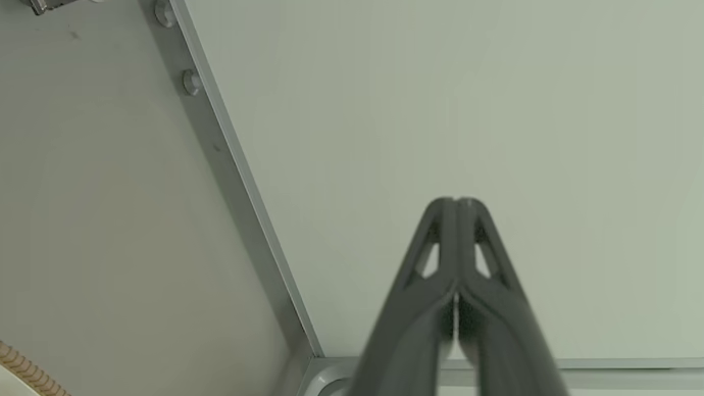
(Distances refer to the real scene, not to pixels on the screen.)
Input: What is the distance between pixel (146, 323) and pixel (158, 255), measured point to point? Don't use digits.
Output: Three inches
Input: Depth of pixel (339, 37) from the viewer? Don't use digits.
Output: Twenty-five inches
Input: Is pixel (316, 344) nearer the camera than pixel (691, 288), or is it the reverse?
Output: Pixel (691, 288)
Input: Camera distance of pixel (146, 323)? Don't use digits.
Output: Twenty-seven inches
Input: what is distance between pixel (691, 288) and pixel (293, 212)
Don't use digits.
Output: Twenty-four inches
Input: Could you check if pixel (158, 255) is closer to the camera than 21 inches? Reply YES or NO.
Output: NO
